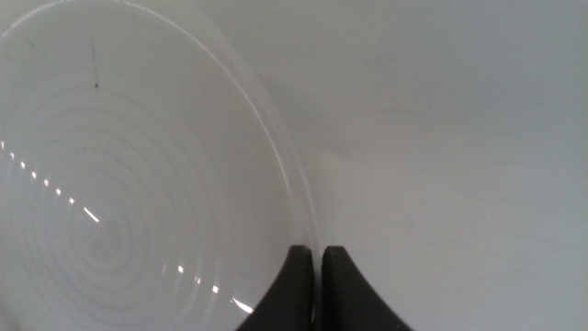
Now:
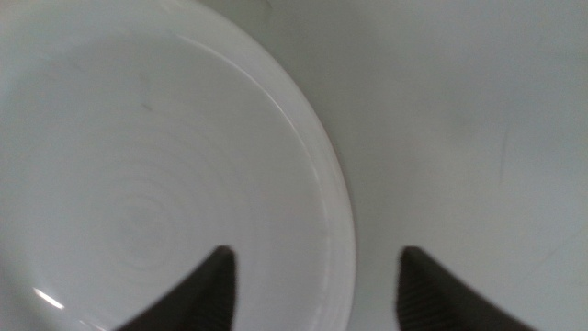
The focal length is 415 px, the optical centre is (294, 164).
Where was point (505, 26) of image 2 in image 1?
[381, 88]
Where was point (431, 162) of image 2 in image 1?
[346, 175]
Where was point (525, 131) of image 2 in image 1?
[400, 152]
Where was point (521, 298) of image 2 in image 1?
[410, 260]
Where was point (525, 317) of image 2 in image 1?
[413, 273]
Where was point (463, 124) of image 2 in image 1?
[363, 150]
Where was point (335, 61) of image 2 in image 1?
[282, 114]
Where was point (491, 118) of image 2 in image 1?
[379, 145]
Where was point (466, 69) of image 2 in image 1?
[361, 116]
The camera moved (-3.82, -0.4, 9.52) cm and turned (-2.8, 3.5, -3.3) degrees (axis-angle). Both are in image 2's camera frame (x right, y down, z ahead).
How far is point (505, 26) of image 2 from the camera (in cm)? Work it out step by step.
Match in image 1: (381, 88)
Lens distortion: small
Corrected for the turn = (381, 88) rotated by (2.8, -3.5, 3.3) degrees = (360, 72)
Shift in x = 360 - 505 = -145 px
Pixels from centre = 360 - 294 = 66 px
Depth = (focal length × move right - pixels from centre × move ahead) / shift = (415 × (-3.82) - 66 × 9.52) / (-145) = (-1585.3 - 628.32) / (-145) = -2213.62 / (-145) = 15.3 cm
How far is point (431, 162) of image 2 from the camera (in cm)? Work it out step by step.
Match in image 1: (346, 175)
Lens distortion: small
Corrected for the turn = (346, 175) rotated by (2.8, -3.5, 3.3) degrees = (320, 157)
Shift in x = 320 - 431 = -111 px
Pixels from centre = 320 - 294 = 26 px
Depth = (focal length × move right - pixels from centre × move ahead) / shift = (415 × (-3.82) - 26 × 9.52) / (-111) = (-1585.3 - 247.52) / (-111) = -1832.82 / (-111) = 16.5 cm
